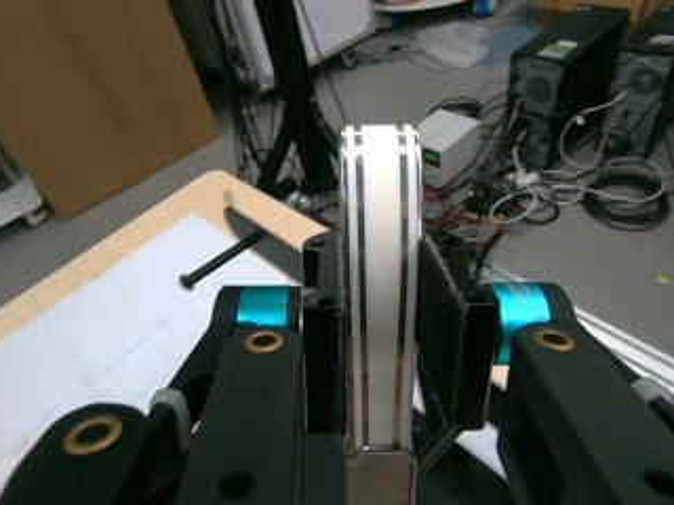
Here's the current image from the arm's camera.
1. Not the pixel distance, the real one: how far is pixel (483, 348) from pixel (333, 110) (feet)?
6.7
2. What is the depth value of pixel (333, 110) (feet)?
6.6
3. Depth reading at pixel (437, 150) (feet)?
4.6
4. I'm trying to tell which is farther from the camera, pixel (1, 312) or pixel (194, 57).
pixel (194, 57)
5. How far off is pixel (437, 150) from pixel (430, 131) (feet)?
0.4
